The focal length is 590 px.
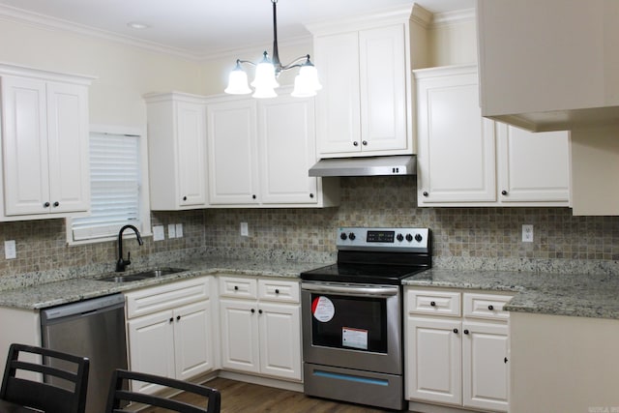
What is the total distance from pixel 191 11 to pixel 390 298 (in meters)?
2.21

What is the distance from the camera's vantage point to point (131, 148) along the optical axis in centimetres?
452

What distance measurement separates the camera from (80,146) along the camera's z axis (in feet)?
12.1

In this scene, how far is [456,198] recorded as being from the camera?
12.3 feet

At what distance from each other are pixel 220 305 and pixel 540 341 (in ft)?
8.08

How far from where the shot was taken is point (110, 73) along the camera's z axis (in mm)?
4320

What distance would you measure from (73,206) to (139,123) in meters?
1.10

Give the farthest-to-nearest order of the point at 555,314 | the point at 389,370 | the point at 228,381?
the point at 228,381 > the point at 389,370 > the point at 555,314

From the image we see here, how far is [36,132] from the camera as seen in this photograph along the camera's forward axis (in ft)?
11.3

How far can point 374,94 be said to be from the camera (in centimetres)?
394

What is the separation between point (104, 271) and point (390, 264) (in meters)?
2.05

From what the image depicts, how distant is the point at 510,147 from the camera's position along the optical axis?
358 centimetres

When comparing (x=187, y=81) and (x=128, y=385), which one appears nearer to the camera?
(x=128, y=385)

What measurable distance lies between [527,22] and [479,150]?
2.03 metres

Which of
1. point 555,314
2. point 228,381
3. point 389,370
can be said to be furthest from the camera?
point 228,381

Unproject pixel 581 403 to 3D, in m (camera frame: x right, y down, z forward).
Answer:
(1.17, 0.85, 2.54)

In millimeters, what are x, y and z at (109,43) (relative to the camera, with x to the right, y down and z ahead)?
(-1459, -1194, 4309)

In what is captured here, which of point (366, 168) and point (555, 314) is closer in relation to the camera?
point (555, 314)

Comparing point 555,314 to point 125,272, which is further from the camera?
point 125,272

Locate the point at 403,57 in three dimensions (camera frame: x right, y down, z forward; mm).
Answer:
(611, -965, 3820)

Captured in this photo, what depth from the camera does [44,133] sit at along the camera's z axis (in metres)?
3.49

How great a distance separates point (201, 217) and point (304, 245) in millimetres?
1060

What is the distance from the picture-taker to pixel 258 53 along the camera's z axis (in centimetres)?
477
